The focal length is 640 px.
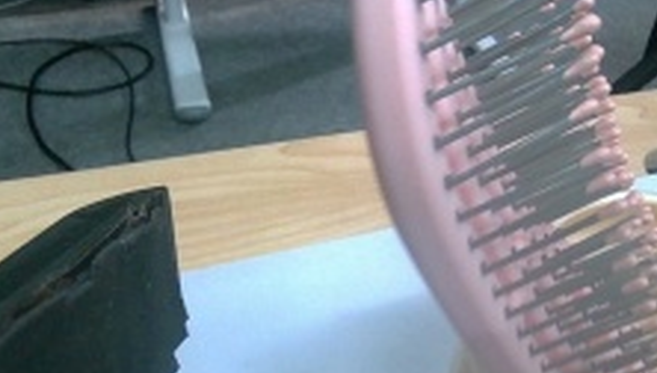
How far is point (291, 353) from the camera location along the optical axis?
24.8 centimetres

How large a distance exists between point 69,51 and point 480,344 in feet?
5.248

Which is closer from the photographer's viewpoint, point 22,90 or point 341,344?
point 341,344

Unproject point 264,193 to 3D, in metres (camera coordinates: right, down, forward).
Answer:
(-0.031, 0.004, 0.341)

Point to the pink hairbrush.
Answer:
[516,134]

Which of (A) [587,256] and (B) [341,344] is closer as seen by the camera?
(A) [587,256]

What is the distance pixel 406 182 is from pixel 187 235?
0.849ft

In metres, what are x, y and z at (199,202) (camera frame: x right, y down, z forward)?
(-0.062, 0.008, 0.334)

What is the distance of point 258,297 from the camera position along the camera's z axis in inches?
10.54

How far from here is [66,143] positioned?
1317mm

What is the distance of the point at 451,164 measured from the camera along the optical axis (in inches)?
2.82

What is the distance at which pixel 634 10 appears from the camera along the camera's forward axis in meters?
1.855

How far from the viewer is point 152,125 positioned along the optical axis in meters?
1.370

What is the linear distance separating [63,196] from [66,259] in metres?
0.277

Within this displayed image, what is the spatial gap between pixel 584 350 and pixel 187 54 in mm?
1464

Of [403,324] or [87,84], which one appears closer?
[403,324]

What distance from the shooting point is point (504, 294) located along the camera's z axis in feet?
0.269

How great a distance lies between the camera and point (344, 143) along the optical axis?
37.6 cm
